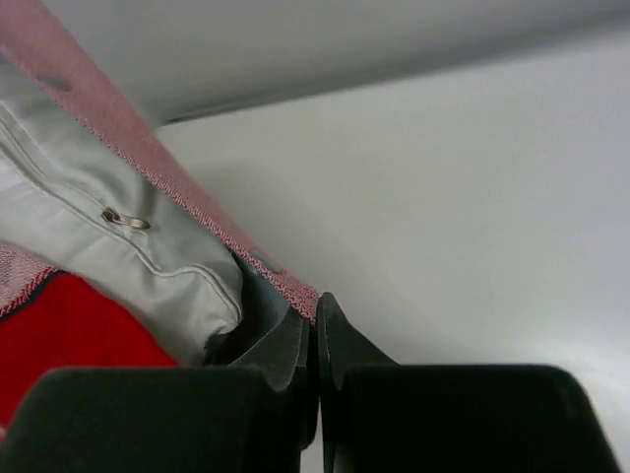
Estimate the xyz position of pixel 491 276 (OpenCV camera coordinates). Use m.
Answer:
(0.196, 0.043, 0.439)

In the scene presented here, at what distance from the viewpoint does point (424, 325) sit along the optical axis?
0.46 m

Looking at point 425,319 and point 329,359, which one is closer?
point 329,359

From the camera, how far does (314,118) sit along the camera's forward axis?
661 millimetres

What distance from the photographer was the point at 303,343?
9.3cm

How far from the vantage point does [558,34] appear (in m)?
0.48

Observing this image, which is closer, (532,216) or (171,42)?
(532,216)

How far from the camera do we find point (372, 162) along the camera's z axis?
0.57 metres

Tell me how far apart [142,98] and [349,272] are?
65.6cm

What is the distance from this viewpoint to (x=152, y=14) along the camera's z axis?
1.998ft

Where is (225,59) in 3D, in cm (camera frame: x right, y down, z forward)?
(-16.4, -31.4, 67.4)

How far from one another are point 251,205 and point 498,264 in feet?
1.32

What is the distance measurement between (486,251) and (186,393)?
18.34 inches

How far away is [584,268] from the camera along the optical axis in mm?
400

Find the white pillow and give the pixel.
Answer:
(108, 246)

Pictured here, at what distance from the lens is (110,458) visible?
3.0cm

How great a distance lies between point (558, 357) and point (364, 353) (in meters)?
0.39

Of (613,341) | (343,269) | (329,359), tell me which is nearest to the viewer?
(329,359)
